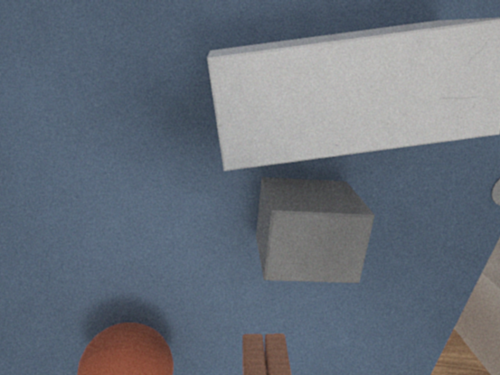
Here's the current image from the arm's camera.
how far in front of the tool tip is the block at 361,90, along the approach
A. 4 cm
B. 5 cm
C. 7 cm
C
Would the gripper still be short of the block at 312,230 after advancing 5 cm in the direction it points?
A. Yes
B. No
A
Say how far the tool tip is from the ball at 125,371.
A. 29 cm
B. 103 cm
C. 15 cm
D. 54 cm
C
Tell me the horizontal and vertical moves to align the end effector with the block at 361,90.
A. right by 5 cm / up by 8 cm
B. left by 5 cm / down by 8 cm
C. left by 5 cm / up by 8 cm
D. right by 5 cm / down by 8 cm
A
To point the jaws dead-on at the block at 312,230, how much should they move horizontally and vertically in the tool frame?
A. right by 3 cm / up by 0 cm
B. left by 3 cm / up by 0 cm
A
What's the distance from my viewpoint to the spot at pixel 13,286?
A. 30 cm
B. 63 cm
A
